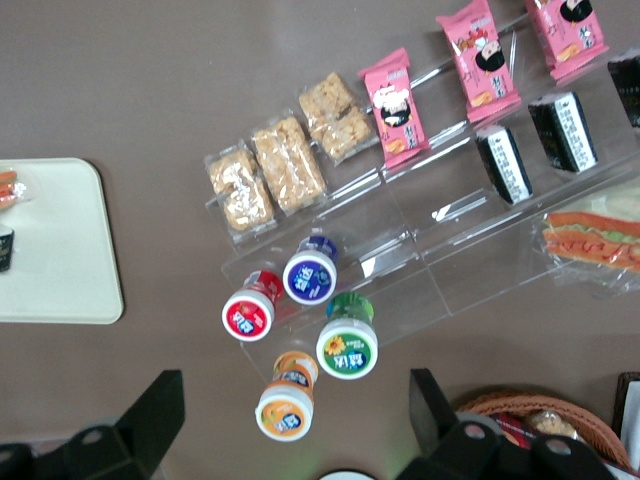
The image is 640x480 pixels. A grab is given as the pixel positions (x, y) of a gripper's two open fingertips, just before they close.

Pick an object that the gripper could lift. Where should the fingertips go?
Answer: [[366, 121], [420, 103]]

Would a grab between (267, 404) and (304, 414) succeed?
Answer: No

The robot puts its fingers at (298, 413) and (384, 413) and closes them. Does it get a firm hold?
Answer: No

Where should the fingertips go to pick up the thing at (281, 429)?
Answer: [[254, 388], [324, 408]]

